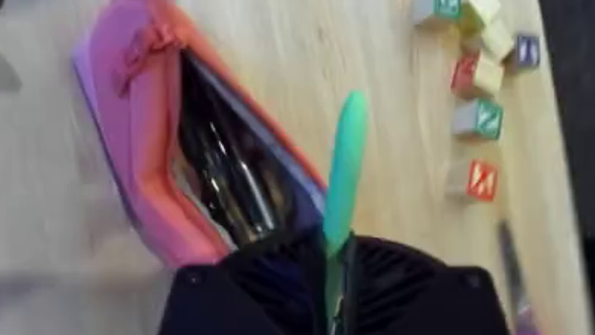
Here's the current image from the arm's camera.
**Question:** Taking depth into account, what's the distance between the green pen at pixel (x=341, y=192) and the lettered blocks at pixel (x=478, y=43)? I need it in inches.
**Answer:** I get 14.4 in.

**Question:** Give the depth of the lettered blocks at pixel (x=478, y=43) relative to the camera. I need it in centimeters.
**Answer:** About 49.5 cm from the camera.

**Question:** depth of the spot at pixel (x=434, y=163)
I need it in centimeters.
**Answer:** Looks like 48.5 cm.

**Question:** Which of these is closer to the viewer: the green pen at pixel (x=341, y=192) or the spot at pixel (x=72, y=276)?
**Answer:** The green pen at pixel (x=341, y=192) is nearer.

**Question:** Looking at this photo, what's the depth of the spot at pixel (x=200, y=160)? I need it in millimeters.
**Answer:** 363 mm.

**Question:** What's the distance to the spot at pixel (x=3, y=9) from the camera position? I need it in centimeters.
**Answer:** The camera is 35.5 cm from the spot at pixel (x=3, y=9).

